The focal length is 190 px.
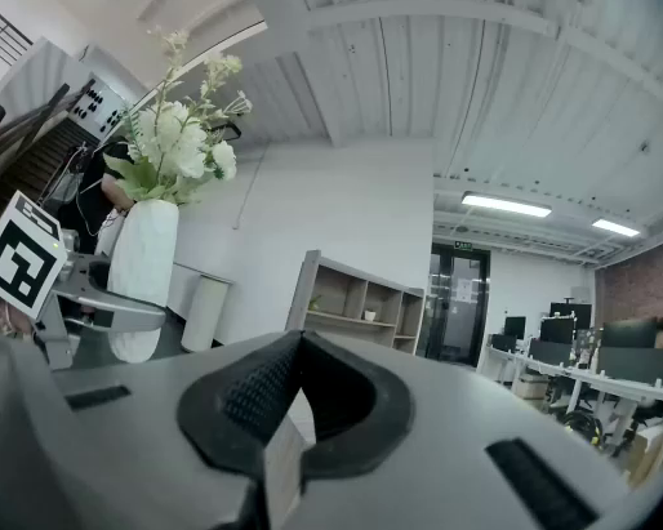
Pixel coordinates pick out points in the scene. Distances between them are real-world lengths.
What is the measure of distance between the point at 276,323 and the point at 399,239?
1.223 meters

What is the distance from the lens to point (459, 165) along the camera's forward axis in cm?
191.6

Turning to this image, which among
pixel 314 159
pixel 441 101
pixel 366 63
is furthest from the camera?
pixel 314 159

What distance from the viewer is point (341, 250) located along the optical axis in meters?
1.617

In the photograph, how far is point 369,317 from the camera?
106.9cm

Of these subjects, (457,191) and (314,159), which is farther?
(457,191)

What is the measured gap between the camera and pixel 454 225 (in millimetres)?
2994

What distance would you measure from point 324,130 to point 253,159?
975 millimetres

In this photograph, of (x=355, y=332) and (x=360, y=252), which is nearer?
(x=355, y=332)

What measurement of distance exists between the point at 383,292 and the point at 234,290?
1387 millimetres

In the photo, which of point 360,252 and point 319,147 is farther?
point 319,147

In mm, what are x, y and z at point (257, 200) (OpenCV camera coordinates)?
(-806, -699, 1952)

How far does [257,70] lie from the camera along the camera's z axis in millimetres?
1175

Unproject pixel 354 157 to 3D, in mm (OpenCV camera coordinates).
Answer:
(246, -1060, 1779)

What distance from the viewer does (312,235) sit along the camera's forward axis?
5.587 ft

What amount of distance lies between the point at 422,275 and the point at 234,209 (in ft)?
6.630

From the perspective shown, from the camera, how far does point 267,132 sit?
1963 millimetres

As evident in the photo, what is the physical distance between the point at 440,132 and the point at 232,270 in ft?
8.242

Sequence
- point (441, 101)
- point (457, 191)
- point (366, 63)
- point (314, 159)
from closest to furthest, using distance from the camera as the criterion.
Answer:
point (366, 63) → point (441, 101) → point (314, 159) → point (457, 191)

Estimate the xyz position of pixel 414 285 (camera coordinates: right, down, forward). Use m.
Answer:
(0.621, 0.161, 1.434)

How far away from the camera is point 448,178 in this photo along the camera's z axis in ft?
7.220

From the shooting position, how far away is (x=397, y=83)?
1.180m

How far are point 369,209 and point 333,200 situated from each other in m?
0.344
